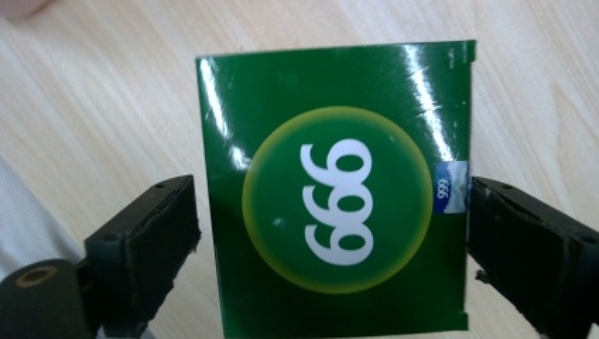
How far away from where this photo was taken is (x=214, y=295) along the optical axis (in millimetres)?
172

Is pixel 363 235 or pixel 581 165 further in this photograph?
pixel 581 165

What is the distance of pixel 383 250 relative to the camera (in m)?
0.100

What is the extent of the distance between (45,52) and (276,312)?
0.554ft

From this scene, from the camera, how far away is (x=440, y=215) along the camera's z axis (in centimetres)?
9.0

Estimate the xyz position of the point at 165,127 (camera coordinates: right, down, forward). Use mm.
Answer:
(-69, -21, 158)

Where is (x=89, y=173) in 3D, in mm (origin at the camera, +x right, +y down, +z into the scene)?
(-111, 2, 162)

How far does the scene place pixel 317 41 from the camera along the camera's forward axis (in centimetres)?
15.2

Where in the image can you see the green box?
[332,191]

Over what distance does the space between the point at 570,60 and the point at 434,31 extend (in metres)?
0.070

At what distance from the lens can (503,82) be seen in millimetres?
155

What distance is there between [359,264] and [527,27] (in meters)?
0.149

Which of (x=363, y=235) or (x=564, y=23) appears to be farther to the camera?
(x=564, y=23)

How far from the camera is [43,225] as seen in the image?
170 millimetres

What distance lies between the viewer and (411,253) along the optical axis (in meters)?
0.101

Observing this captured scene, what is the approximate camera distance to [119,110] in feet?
0.515

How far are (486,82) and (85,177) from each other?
8.45 inches

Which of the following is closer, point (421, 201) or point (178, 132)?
point (421, 201)
